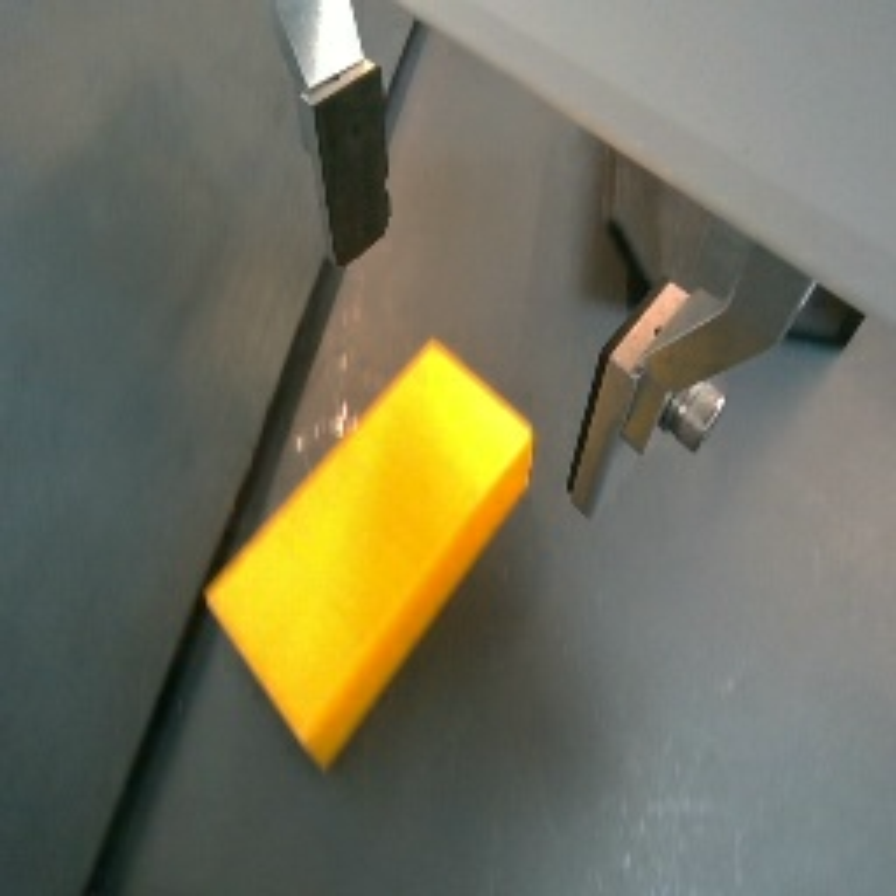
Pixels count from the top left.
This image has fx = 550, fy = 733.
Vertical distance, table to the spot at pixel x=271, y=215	1.2 inches
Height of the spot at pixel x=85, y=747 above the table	0.8 inches
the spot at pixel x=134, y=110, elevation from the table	2.7 inches
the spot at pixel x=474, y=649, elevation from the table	0.0 inches
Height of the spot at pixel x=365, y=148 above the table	3.5 inches
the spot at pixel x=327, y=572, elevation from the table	1.1 inches
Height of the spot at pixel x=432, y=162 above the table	0.0 inches
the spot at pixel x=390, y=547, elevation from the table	1.1 inches
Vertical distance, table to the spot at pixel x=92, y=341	2.0 inches
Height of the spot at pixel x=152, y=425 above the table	1.3 inches
